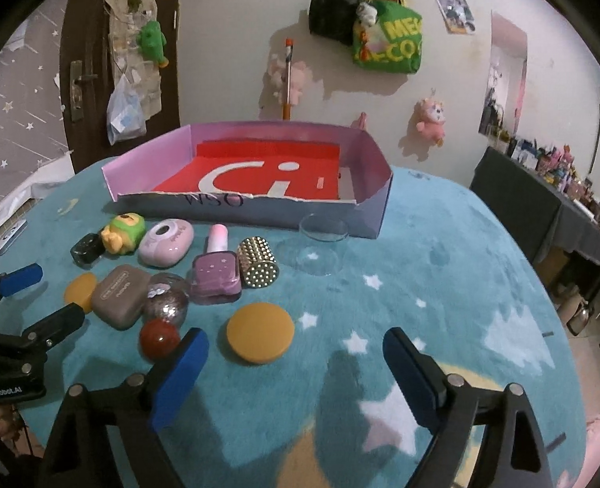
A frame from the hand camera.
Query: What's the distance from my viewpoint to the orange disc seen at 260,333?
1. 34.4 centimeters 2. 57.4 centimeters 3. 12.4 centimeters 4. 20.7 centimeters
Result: 3.
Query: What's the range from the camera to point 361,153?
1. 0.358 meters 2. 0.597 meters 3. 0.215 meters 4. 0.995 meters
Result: 1.
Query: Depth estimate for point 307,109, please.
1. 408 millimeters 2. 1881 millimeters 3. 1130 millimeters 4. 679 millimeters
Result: 3.
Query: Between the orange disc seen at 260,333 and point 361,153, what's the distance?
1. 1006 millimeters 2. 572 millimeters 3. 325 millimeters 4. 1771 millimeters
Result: 3.
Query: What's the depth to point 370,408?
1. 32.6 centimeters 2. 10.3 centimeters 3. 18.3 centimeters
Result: 2.
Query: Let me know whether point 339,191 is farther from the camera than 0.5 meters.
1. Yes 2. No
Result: 2.
